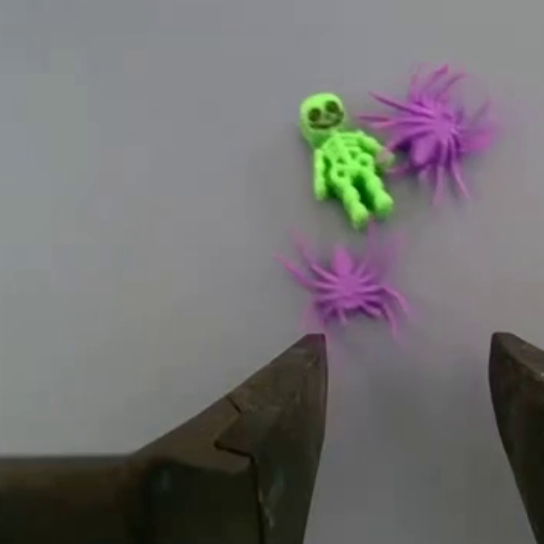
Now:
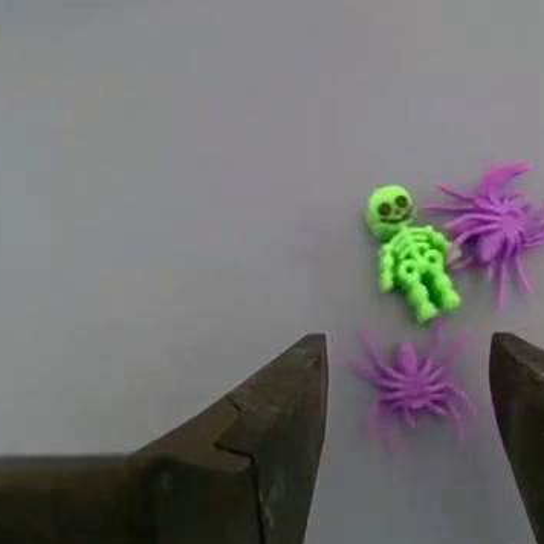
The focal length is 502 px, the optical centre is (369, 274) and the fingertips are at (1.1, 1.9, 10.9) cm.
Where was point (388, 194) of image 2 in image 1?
[319, 100]
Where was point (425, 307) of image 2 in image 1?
[357, 209]
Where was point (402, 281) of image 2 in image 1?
[334, 185]
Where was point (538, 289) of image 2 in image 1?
[475, 194]
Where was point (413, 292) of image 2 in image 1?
[345, 195]
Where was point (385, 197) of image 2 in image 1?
[316, 103]
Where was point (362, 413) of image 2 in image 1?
[296, 315]
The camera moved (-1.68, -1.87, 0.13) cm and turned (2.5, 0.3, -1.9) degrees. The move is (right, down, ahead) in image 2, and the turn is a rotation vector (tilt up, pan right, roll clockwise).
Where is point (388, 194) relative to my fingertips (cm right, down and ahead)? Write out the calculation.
In image 1: (319, 100)
Lens distortion: small
With the camera's turn undone = (319, 100) rotated by (-2.5, -0.3, 1.9) degrees = (322, 123)
Shift in y = 123 − 194 = -71 px
Pixels from centre = 123 − 274 = -151 px
Depth = (focal length × move down − pixels from centre × move ahead) ÷ shift = (502 × (-1.87) − (-151) × 0.13) ÷ (-71) = (-938.74 − (-19.63)) ÷ (-71) = -919.11 ÷ (-71) = 12.9 cm
Right of the camera = (x − centre x) × depth ÷ focal length = (388 − 369) × 12.9 ÷ 502 = 0.5 cm
Down from the camera = (y − centre y) × depth ÷ focal length = (194 − 274) × 12.9 ÷ 502 = -2.1 cm
Offset = (right, down, depth) − fingertips = (0.5, -2.1, 12.9) − (1.1, 1.9, 10.9) = (-0.6, -4.0, 2.0) cm
If I closed now, would that point be between the fingertips? no
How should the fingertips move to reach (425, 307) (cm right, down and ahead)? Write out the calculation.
In image 1: (357, 209)
Lens distortion: small
With the camera's turn undone = (357, 209) rotated by (-2.5, -0.3, 1.9) degrees = (356, 231)
Shift in y = 231 − 307 = -76 px
Pixels from centre = 231 − 274 = -43 px
Depth = (focal length × move down − pixels from centre × move ahead) ÷ shift = (502 × (-1.87) − (-43) × 0.13) ÷ (-76) = (-938.74 − (-5.59)) ÷ (-76) = -933.15 ÷ (-76) = 12.3 cm
Right of the camera = (x − centre x) × depth ÷ focal length = (425 − 369) × 12.3 ÷ 502 = 1.4 cm
Down from the camera = (y − centre y) × depth ÷ focal length = (307 − 274) × 12.3 ÷ 502 = 0.8 cm
Offset = (right, down, depth) − fingertips = (1.4, 0.8, 12.3) − (1.1, 1.9, 10.9) = (0.3, -1.1, 1.4) cm
If I closed now, would that point be between the fingertips? no
